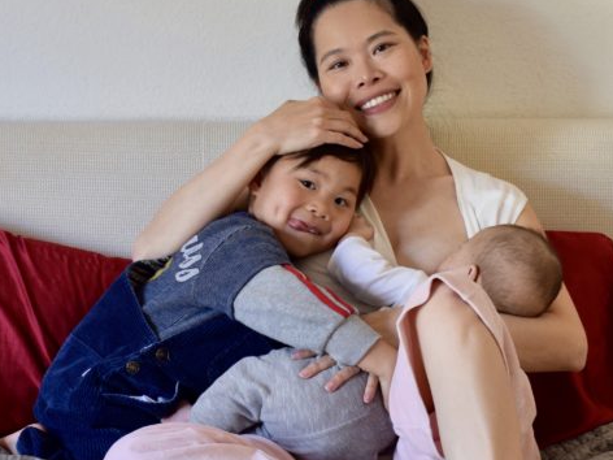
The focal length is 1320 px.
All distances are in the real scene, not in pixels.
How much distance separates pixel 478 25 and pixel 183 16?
21.0 inches

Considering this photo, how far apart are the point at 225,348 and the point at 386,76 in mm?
526

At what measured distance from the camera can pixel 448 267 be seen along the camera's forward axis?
192 centimetres

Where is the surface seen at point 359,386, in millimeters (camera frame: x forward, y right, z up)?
(1830, 73, -218)

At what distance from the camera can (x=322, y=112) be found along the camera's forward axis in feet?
6.79

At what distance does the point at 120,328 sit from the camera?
6.64 feet

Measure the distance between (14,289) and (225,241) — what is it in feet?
1.46

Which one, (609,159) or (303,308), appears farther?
(609,159)

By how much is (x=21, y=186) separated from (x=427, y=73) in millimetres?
734

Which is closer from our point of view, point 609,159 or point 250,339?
point 250,339

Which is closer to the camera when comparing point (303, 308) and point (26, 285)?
point (303, 308)

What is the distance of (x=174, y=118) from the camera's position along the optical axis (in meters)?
2.44

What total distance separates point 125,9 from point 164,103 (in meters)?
0.18

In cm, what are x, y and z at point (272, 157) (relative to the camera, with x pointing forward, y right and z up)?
(206, -5, 11)

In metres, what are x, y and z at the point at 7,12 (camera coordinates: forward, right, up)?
(2.43, -0.54, 0.39)

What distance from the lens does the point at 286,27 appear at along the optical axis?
2.42 metres

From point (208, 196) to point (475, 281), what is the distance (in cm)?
51

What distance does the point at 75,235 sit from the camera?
7.66ft

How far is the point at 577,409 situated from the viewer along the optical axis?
2050 millimetres

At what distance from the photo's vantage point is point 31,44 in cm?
244
